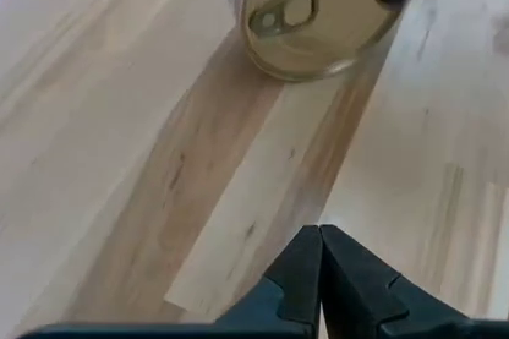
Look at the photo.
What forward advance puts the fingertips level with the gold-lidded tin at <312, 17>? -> Approximately 4.2in.
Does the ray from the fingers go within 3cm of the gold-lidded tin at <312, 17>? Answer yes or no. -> No.
